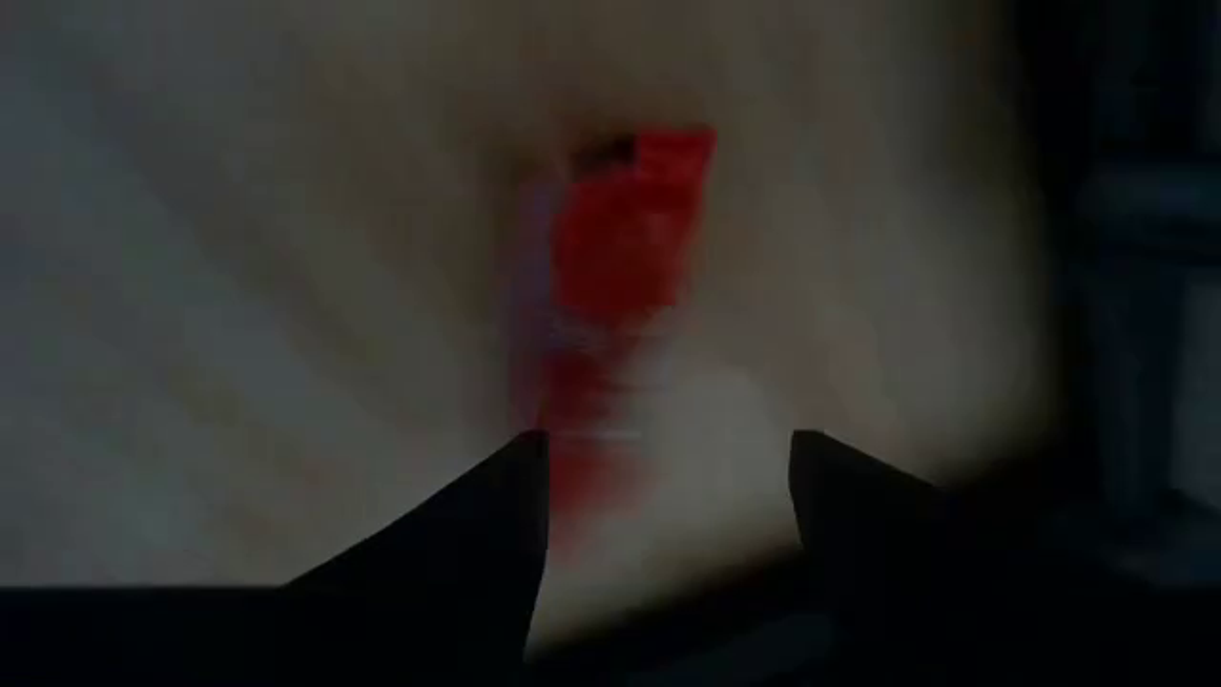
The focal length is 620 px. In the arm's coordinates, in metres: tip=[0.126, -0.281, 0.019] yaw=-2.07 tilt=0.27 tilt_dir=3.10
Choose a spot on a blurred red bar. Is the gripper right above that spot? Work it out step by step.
Blurred red bar: pixel (640, 218)
Spot straight below the gripper: (649, 361)
Error right in the picture ≈ -0.004 m
Error up in the picture ≈ 0.034 m
Picture right, in the arm's axes = (cos(yaw), sin(yaw)) = (cos(-2.07), sin(-2.07)) = (-0.479, -0.878)
Picture up, in the arm's axes = (-sin(yaw), cos(yaw)) = (0.878, -0.479)
Move = error right × picture right + error up × picture up = -0.004 × (-0.479, -0.878) + 0.034 × (0.878, -0.479) = (0.032, -0.013) m
New position = tip + move = (0.126, -0.281) + (0.032, -0.013) = (0.158, -0.294) m
Distance to move = √(0.032² + (-0.013)²) = 0.035 m
Lined up (within 0.02 m)? 0.035 ≥ 0.02, so no
